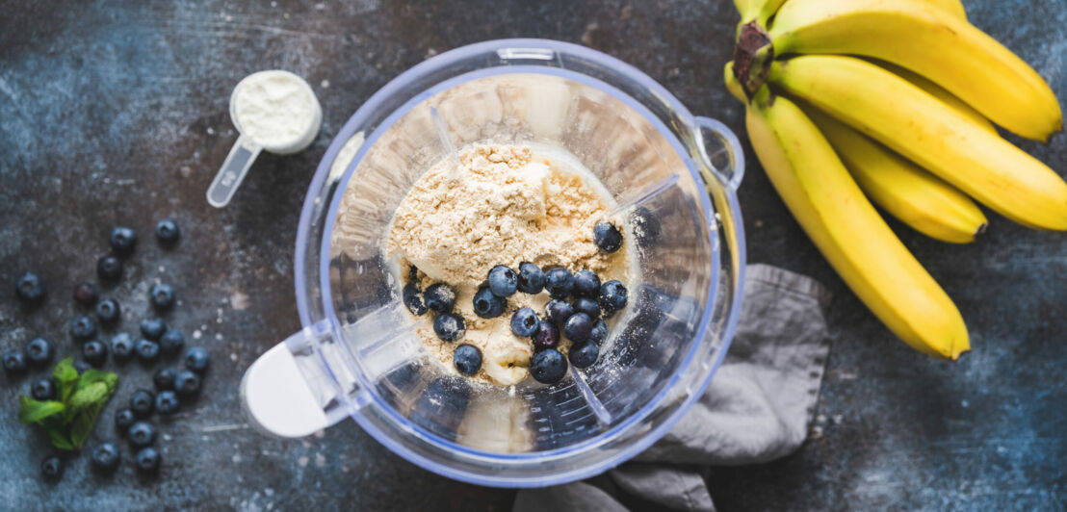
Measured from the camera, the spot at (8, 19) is 50.4 centimeters away.
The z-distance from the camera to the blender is 43.4 centimeters.
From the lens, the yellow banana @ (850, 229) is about 44.6 centimeters away.
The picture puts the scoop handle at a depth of 48.1 centimeters.
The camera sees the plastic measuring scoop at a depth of 47.6 centimeters.
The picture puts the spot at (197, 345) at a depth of 49.8 centimeters.
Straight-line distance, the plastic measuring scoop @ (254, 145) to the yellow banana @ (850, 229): 30.2 centimeters.
